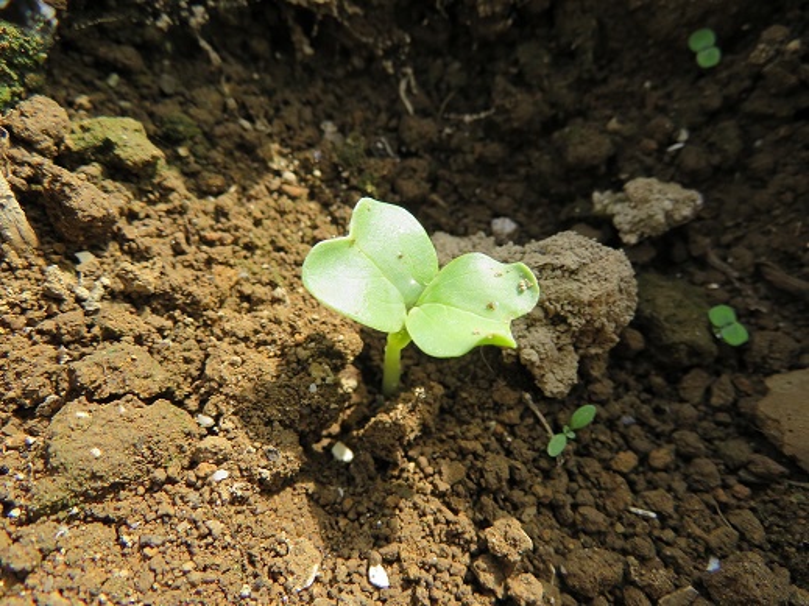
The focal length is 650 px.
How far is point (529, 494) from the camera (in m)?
0.151
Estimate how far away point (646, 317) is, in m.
0.169
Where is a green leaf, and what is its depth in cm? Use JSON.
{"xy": [373, 267], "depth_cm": 13.9}
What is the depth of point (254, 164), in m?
0.179
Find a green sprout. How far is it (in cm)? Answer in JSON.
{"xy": [415, 288], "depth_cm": 14.5}
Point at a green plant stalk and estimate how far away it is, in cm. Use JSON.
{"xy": [393, 360], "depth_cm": 15.5}
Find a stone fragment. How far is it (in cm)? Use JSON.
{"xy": [116, 443], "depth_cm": 13.4}
